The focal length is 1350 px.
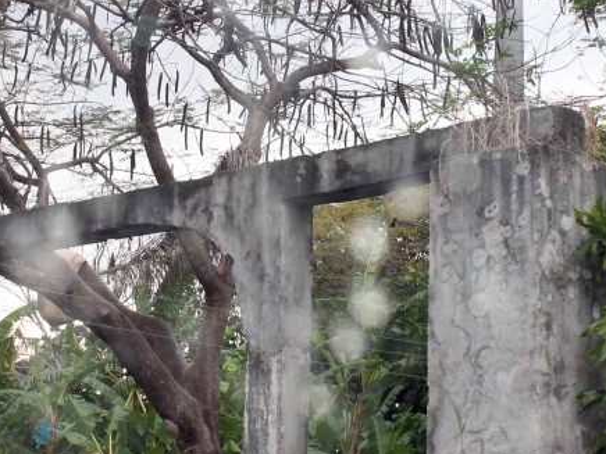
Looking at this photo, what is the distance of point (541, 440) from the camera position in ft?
19.9

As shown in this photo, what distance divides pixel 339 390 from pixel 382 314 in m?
0.94

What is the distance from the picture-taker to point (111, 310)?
9773 mm

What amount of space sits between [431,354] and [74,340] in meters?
5.47

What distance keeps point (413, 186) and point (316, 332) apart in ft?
12.2

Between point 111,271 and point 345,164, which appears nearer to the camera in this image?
point 345,164

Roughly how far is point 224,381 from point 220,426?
235cm

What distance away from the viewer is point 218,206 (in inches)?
310

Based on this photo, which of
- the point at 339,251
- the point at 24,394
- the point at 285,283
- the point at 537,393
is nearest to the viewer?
the point at 537,393

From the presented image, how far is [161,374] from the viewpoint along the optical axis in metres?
9.89

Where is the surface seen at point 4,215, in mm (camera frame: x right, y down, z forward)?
(-2024, -75, 9113)

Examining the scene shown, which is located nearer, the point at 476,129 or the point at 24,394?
the point at 476,129

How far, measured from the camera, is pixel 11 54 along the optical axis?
1071 cm

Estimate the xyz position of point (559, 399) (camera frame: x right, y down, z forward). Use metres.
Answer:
(1.18, 0.79, 6.18)

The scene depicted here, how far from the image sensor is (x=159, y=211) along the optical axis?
8.28m

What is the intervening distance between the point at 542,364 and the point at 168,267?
5325 mm

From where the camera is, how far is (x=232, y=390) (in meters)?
12.1

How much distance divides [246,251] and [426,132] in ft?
4.46

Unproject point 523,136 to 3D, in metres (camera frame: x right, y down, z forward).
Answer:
(1.05, -0.43, 6.43)

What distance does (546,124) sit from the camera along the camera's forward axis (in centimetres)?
641

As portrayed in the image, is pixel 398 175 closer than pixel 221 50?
Yes

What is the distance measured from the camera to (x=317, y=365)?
10505mm

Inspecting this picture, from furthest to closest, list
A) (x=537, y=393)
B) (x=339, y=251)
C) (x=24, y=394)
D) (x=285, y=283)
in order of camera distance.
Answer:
(x=339, y=251)
(x=24, y=394)
(x=285, y=283)
(x=537, y=393)
